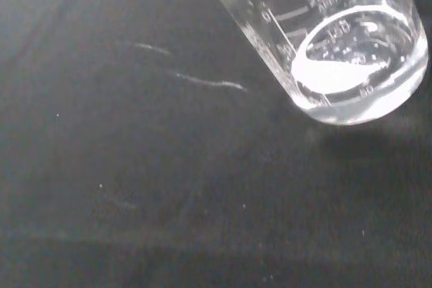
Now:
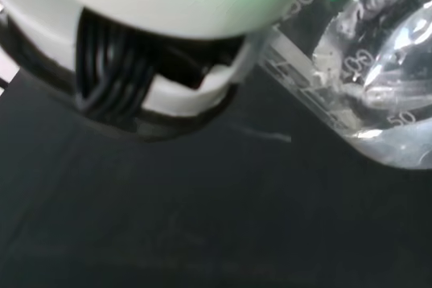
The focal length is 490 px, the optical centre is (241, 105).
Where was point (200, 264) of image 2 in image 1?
[133, 233]
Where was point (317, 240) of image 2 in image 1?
[269, 199]
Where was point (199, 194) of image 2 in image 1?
[134, 153]
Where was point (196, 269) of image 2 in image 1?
[128, 238]
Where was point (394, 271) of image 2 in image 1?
[360, 231]
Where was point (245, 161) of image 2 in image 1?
[188, 113]
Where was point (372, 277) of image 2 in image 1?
[334, 239]
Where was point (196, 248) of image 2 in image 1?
[129, 215]
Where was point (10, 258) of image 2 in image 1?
out of view
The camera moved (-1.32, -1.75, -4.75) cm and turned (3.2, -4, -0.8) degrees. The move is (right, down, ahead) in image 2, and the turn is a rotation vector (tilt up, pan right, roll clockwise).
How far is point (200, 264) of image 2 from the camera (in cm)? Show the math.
Match in image 1: (133, 233)
Lens distortion: small
Corrected for the turn = (133, 233) rotated by (-3.2, 4, 0.8) degrees = (165, 260)
Parallax in x = 165 − 200 = -35 px
Pixels from centre = 165 − 241 = -76 px
Depth = (focal length × move right − pixels from centre × move ahead) ÷ parallax = (490 × (-1.32) − (-76) × (-4.75)) ÷ (-35) = (-646.8 − 361) ÷ (-35) = -1007.8 ÷ (-35) = 28.8 cm
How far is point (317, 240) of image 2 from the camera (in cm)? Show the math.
Match in image 1: (269, 199)
Lens distortion: small
Corrected for the turn = (269, 199) rotated by (-3.2, 4, 0.8) degrees = (303, 229)
Parallax in x = 303 − 317 = -14 px
Pixels from centre = 303 − 241 = 62 px
Depth = (focal length × move right − pixels from centre × move ahead) ÷ parallax = (490 × (-1.32) − 62 × (-4.75)) ÷ (-14) = (-646.8 − (-294.5)) ÷ (-14) = -352.3 ÷ (-14) = 25.2 cm
